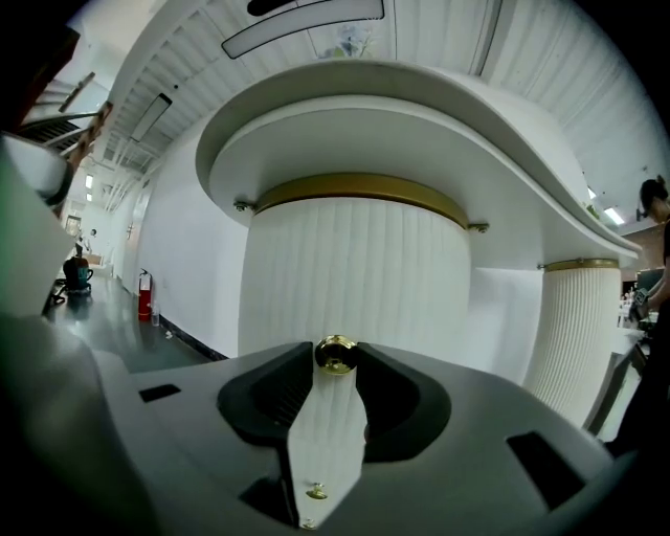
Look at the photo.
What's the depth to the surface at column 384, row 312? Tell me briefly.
I'd estimate 11.3 cm.

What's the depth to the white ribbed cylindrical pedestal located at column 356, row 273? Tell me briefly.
I'd estimate 11.7 cm.

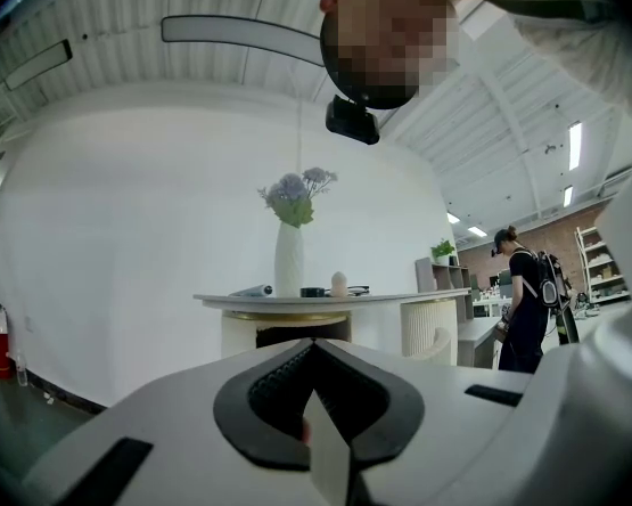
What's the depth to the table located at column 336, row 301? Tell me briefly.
I'd estimate 30.6 cm.

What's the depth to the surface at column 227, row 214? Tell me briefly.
I'd estimate 85.6 cm.

